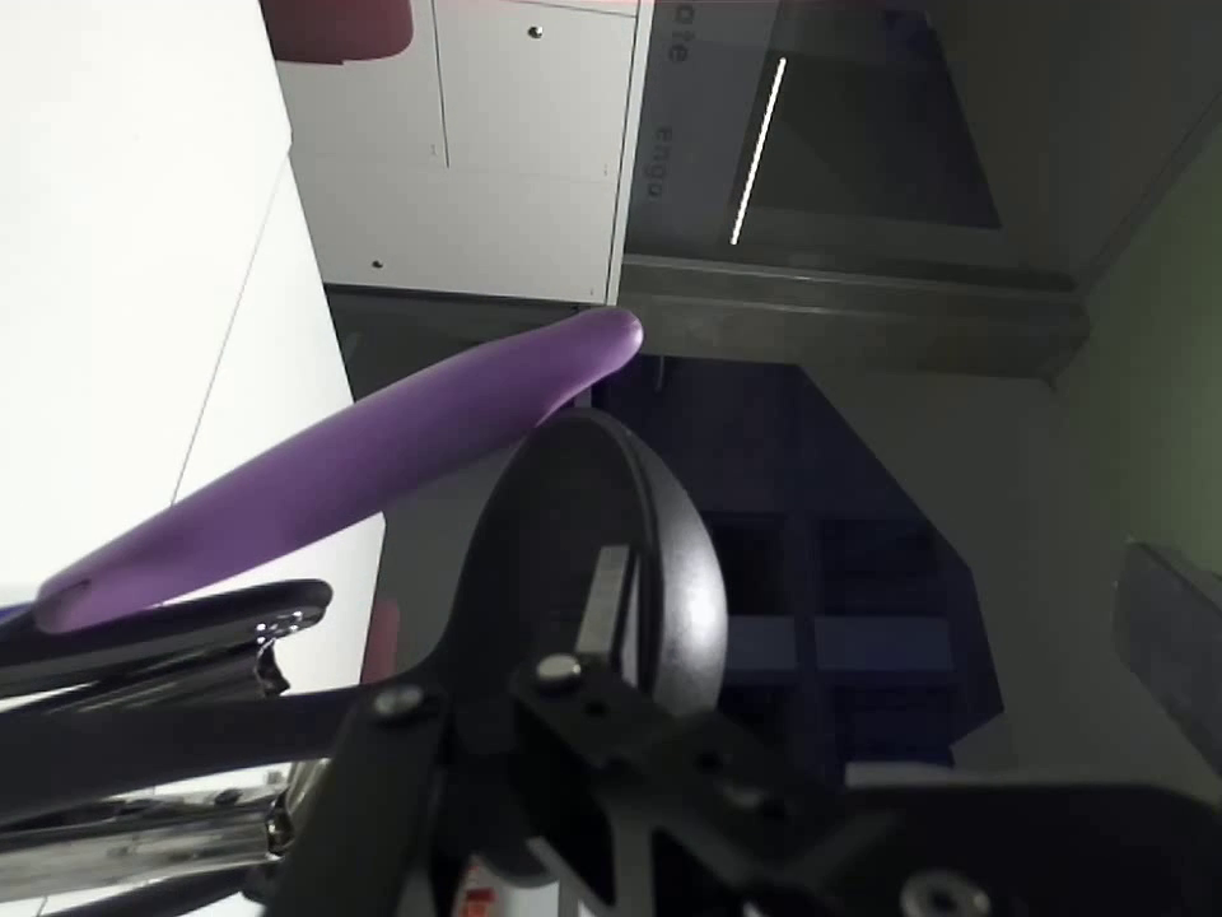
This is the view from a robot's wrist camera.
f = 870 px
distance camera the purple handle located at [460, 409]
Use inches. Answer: ~7.4 in
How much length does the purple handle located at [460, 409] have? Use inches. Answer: ~5.2 in
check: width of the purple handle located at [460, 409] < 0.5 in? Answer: no
